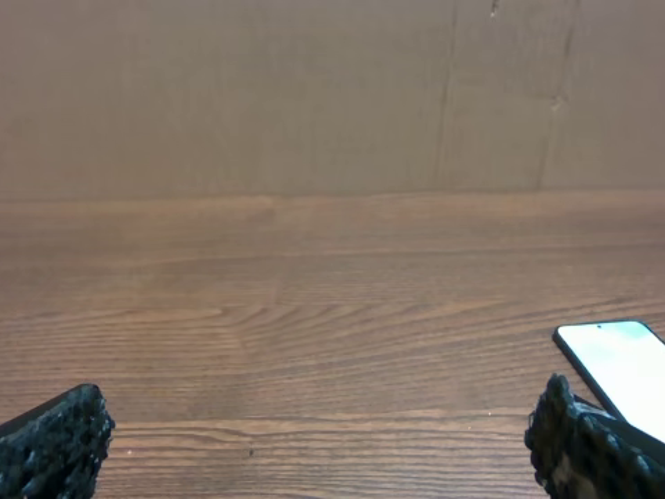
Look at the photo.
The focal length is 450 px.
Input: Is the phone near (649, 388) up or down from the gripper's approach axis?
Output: It's down.
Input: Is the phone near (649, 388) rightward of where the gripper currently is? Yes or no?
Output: yes
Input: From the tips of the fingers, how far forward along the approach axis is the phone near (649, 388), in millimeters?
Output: The phone near (649, 388) is 162 mm ahead.
